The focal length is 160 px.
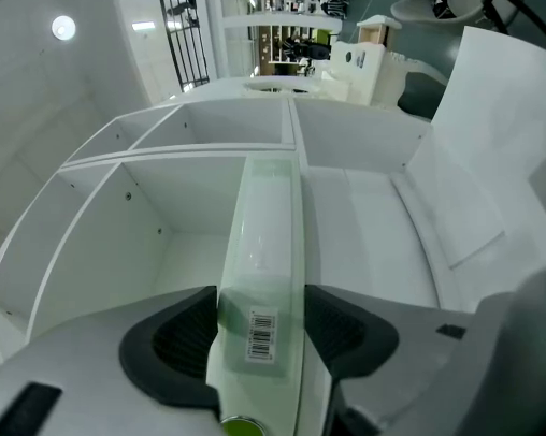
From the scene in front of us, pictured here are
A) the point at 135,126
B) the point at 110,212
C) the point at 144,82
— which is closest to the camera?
the point at 110,212

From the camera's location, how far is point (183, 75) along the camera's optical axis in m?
3.221

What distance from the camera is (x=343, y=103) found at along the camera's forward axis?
1.271ft

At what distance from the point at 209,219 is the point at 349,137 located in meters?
0.498

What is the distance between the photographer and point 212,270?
346 millimetres

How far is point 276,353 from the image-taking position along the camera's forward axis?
0.077 meters

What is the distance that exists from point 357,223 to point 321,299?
17.14 inches

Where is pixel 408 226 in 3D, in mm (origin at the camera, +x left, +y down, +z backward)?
(-442, 32, -450)

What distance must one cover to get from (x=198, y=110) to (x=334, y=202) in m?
0.504

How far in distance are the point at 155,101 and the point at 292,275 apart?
6128 millimetres

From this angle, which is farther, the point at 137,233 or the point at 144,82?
the point at 144,82

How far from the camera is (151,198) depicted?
0.289 m

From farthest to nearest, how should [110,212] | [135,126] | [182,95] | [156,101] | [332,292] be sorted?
[156,101] > [182,95] > [135,126] > [110,212] > [332,292]

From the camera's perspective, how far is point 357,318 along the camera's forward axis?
5.6cm

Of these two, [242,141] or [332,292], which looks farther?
[242,141]

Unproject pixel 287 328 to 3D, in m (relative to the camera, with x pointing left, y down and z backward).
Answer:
(-0.009, 0.063, -0.085)

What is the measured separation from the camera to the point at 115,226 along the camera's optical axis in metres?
0.212

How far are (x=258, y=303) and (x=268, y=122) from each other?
1.560 ft

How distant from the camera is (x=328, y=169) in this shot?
1.920ft

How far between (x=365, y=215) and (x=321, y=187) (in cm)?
16.7

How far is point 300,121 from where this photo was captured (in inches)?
17.43

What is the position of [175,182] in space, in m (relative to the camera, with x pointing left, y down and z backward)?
(0.170, -0.062, -0.252)

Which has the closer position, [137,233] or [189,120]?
[137,233]
